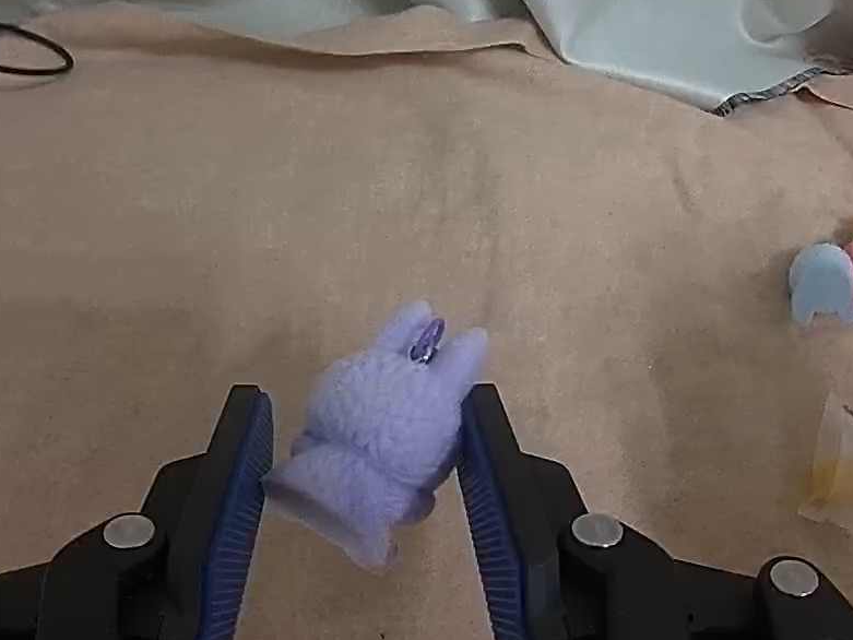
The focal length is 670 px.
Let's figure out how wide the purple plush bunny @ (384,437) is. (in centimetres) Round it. approximately 3cm
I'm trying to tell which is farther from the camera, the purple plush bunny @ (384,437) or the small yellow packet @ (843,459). the small yellow packet
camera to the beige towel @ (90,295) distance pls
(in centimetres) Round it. approximately 23cm
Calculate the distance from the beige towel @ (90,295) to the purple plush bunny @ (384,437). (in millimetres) approximately 164mm
